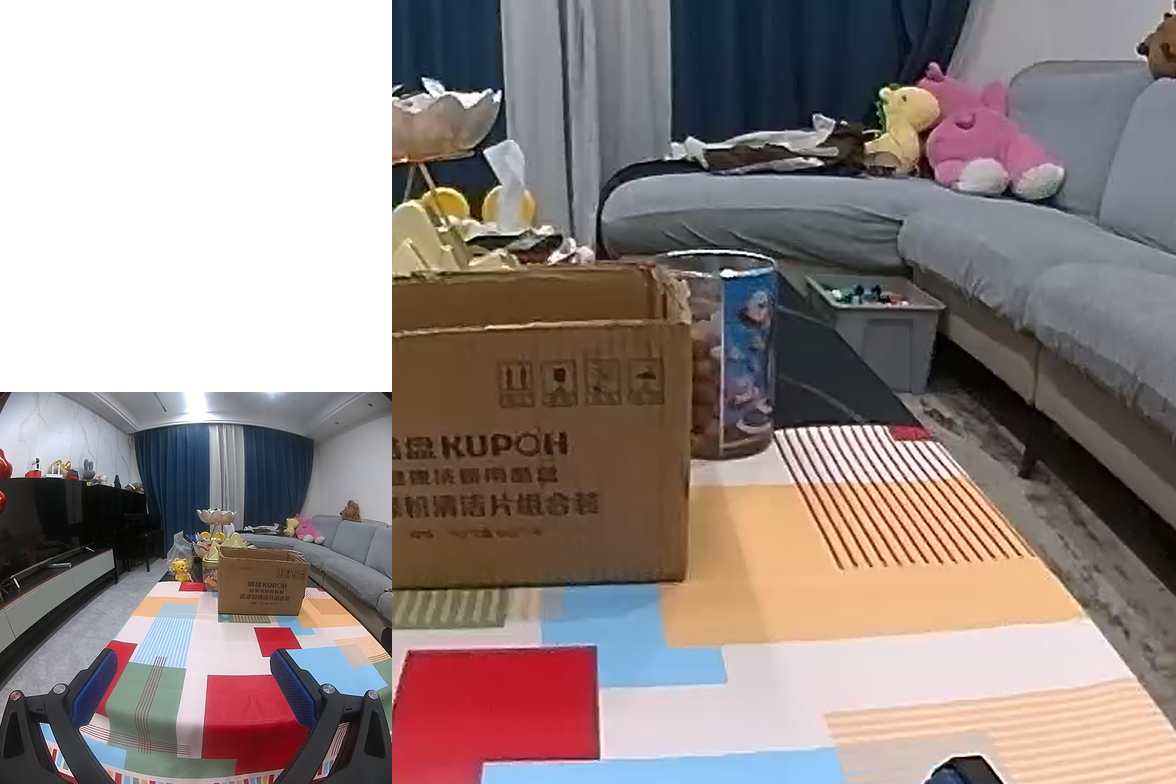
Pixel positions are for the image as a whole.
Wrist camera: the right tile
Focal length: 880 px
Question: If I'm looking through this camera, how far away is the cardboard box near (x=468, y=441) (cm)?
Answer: 42.3 centimetres

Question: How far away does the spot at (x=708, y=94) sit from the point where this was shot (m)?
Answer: 2.858 metres

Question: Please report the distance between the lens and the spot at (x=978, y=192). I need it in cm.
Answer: 244.2 centimetres

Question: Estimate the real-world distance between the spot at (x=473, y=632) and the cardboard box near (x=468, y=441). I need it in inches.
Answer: 3.9 inches

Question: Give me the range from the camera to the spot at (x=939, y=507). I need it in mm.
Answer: 598 millimetres

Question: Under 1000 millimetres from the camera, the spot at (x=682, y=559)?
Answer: yes

